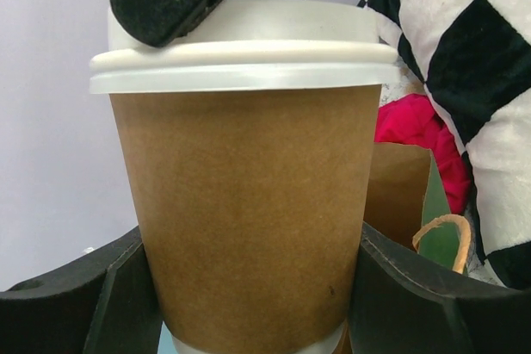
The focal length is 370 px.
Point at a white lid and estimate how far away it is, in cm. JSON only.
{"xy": [268, 44], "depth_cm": 7.0}
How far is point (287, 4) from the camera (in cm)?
7.5
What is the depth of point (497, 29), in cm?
42.0
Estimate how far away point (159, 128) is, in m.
0.08
